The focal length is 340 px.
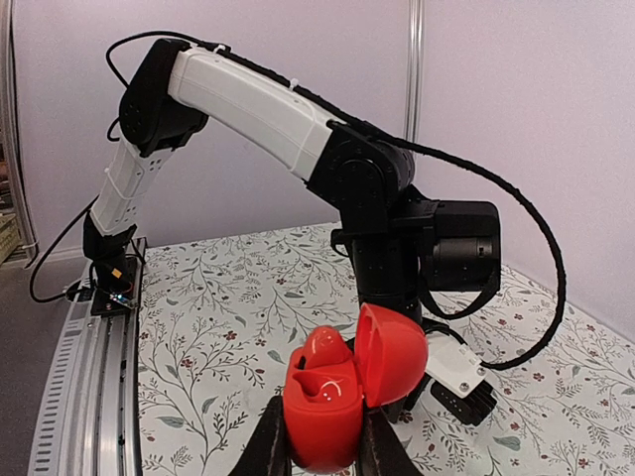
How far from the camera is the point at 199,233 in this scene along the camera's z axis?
2.624 feet

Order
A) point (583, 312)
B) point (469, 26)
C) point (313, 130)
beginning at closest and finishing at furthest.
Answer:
point (313, 130) → point (583, 312) → point (469, 26)

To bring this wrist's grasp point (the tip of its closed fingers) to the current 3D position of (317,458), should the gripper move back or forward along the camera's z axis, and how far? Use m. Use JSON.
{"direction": "back", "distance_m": 0.024}

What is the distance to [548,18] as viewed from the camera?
18.20 inches

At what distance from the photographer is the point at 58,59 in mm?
505

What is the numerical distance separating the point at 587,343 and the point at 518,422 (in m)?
0.230

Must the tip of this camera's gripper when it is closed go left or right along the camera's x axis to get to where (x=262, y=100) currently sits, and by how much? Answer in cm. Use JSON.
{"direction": "left", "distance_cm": 4.6}

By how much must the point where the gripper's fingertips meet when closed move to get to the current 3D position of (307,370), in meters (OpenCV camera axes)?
(-0.005, -0.014, -0.003)

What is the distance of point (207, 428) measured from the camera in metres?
0.300

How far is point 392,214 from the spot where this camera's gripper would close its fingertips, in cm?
17.5

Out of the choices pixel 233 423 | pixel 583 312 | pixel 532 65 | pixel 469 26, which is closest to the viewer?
pixel 233 423

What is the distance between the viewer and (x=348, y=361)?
94mm

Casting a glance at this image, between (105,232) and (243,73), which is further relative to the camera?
(105,232)

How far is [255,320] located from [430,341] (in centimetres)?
28.0

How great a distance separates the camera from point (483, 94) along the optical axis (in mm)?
667

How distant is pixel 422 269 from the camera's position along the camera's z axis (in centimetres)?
25.5

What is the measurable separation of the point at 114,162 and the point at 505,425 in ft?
1.873

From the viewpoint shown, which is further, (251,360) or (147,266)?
(147,266)

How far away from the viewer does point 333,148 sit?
9.40 inches

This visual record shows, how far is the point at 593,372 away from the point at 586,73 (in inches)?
19.78

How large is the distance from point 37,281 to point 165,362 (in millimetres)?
411

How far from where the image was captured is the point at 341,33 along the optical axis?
2.448 ft

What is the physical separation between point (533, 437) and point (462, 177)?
637 millimetres

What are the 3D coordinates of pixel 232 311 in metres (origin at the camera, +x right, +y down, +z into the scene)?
(-0.131, 0.117, 0.497)

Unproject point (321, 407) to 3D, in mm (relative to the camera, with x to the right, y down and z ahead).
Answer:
(1, 40, 72)

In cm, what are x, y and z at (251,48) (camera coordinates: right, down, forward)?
(-15.2, -42.6, 67.9)

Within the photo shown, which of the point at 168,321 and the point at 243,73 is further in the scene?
the point at 168,321
